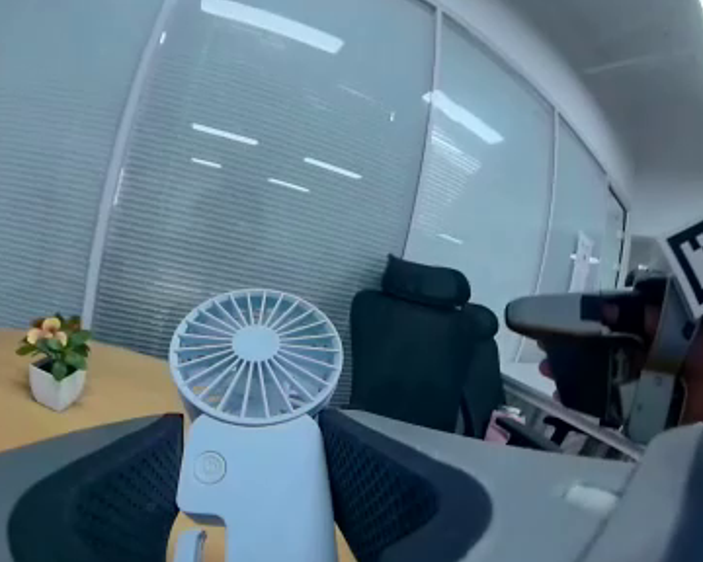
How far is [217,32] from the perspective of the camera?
749 mm

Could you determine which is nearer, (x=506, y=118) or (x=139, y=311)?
(x=139, y=311)

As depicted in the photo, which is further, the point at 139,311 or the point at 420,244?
the point at 420,244

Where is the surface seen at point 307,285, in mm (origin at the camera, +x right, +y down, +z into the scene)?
(-155, 18, 1059)

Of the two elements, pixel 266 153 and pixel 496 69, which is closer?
pixel 266 153

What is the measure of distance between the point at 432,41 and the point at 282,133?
3.041ft

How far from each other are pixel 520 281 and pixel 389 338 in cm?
109.2

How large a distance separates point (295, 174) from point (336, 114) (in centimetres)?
29.1

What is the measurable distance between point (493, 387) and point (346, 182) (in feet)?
3.390

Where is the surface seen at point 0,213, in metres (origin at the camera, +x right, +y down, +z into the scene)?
(-1.063, -0.207, 0.481)

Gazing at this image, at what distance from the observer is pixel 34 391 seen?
26.3cm

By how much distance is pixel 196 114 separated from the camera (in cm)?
77.1

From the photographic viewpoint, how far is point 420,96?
119.3 cm

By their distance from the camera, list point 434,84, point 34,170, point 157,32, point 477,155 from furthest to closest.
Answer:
point 477,155 > point 434,84 > point 157,32 > point 34,170

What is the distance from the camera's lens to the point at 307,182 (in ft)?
3.280

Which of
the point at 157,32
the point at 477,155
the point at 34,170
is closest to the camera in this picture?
the point at 34,170

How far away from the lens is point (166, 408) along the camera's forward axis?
1.410ft

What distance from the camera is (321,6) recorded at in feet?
3.012

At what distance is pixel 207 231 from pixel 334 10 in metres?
1.033

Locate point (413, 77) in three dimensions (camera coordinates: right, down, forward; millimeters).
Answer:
(314, -863, 1163)

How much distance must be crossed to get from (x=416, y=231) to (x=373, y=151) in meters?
0.368

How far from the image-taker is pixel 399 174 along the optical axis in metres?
1.184

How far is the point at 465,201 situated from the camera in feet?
4.540
